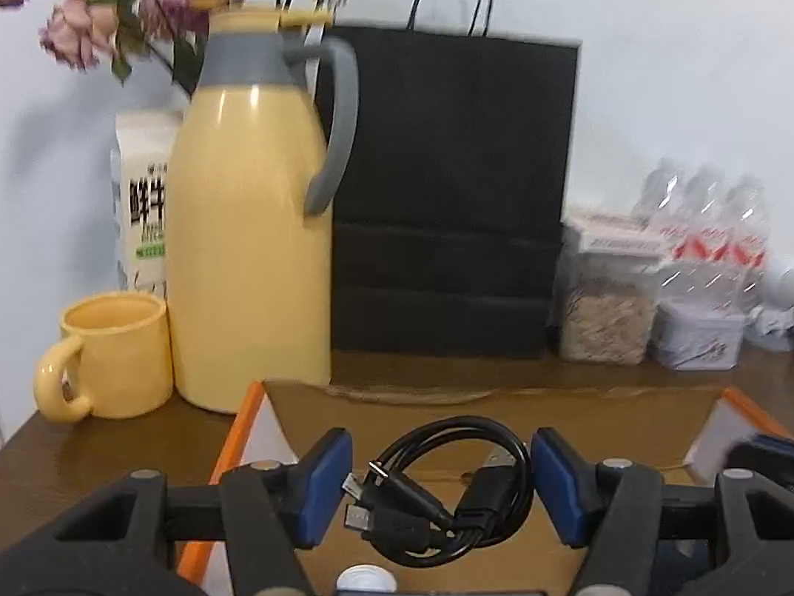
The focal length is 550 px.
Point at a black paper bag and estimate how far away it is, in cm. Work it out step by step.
Pixel: (455, 181)
Endpoints: (435, 355), (453, 33)
Apparent size = √((453 - 435)² + (355 - 33)²) = 323 px
Physical size ≈ 32.2 cm
Depth = focal length · physical size / apparent size = 550 · 32.2 / 323 = 54.8 cm
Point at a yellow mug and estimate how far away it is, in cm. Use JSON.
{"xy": [111, 358], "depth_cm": 36.3}
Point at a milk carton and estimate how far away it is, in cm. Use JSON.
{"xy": [140, 195], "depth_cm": 43.0}
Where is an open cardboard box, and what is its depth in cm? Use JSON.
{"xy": [300, 403], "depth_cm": 33.1}
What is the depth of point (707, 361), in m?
0.580
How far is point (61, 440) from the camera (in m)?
0.337
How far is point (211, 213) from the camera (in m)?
0.368
